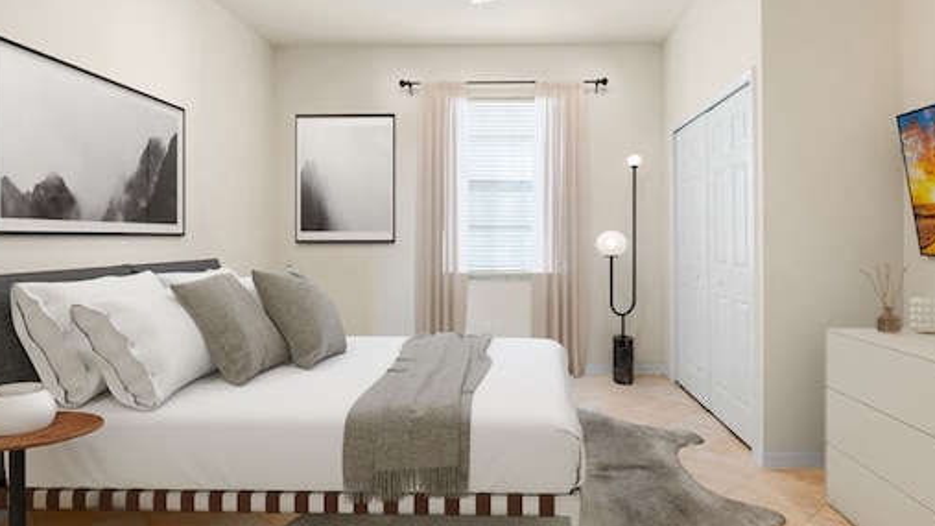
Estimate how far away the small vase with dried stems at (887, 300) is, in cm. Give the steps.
Edges: (879, 263), (898, 332)
Real size ≈ 37.1 cm
Apparent size = √((898 − 879)² + (332 − 263)²) = 72 px
Focal length ≈ 560 px
Distance = focal length × real size / apparent size = 560 × 37.1 / 72 = 288.6 cm
